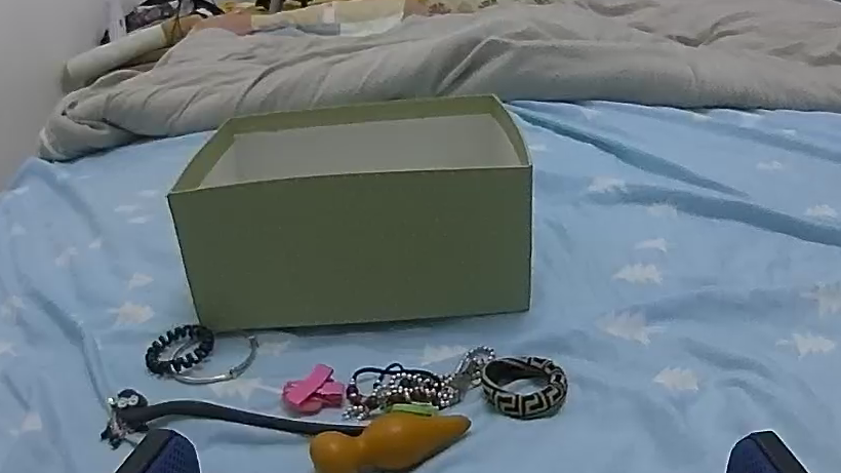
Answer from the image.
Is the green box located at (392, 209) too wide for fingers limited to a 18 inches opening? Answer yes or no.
No.
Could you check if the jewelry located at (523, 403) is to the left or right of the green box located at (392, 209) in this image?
right
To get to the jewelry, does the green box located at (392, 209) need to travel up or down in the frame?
down
